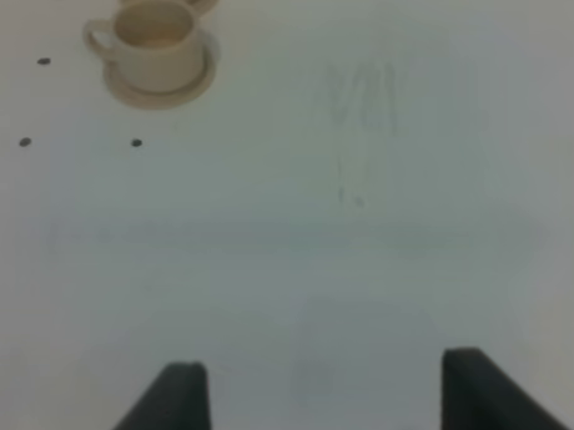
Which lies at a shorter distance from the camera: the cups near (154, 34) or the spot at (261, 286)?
the spot at (261, 286)
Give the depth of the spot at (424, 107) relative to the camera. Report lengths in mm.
514mm
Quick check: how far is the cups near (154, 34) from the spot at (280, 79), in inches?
3.7in
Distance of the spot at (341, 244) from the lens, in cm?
44.4cm
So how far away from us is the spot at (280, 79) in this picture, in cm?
53.3cm
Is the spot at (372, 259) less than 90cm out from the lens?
yes
